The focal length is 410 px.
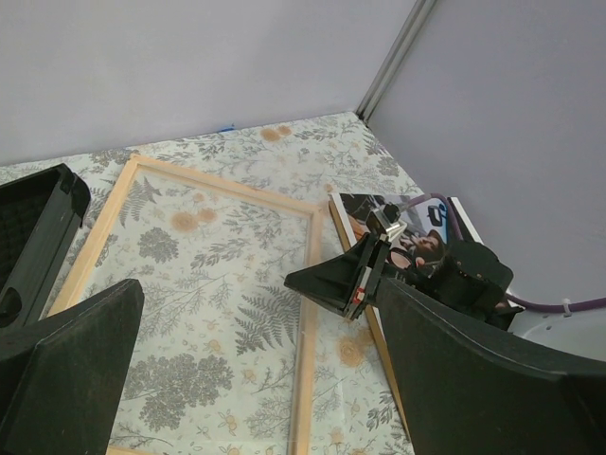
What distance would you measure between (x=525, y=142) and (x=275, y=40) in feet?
1.576

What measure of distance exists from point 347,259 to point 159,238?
281 mm

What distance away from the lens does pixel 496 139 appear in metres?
0.801

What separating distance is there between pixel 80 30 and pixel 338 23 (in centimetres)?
43.8

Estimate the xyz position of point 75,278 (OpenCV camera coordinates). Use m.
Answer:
(-0.299, 0.066, 0.507)

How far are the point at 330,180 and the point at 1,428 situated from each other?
29.69 inches

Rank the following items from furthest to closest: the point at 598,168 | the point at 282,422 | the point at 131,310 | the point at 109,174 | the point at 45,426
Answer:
the point at 598,168, the point at 109,174, the point at 282,422, the point at 131,310, the point at 45,426

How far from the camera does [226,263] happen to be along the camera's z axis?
60.5cm

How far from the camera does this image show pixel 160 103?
65.0cm

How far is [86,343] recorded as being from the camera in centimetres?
9.6

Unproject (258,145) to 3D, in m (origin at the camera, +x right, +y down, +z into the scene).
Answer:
(-0.088, -0.160, 0.792)

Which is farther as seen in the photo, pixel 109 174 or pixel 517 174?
pixel 517 174

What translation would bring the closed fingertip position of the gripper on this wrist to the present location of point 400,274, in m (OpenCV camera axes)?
(0.127, 0.035, 0.338)

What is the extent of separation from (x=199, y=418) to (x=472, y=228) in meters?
0.634

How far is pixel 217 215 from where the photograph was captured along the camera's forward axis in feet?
2.144

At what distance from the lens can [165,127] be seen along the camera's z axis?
2.290 ft

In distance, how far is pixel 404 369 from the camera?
12.4 cm

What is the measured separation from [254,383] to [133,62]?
47.6 cm

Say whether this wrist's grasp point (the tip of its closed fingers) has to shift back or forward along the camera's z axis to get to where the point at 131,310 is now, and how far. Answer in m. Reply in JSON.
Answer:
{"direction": "back", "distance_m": 0.018}

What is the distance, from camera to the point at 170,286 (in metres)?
0.550

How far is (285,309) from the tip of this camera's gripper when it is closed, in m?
0.454

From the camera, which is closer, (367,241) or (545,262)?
(367,241)

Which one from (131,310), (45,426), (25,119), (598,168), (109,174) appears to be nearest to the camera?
(45,426)

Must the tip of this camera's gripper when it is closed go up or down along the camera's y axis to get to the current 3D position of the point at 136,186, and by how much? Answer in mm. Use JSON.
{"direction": "up", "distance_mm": 86}

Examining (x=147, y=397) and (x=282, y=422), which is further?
(x=282, y=422)

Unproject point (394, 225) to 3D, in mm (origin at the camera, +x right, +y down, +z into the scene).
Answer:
(115, -3, 532)

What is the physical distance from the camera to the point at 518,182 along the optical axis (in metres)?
0.793
